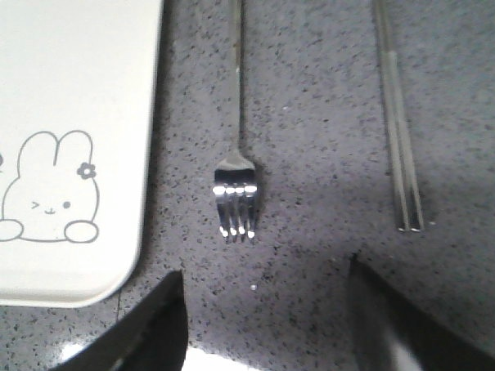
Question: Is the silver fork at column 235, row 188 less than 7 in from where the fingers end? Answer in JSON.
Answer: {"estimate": true}

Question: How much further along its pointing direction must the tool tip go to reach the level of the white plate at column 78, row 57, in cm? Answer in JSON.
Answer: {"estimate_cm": 18.7}

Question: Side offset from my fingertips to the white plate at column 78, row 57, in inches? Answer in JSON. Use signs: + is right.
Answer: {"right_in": -4.9}

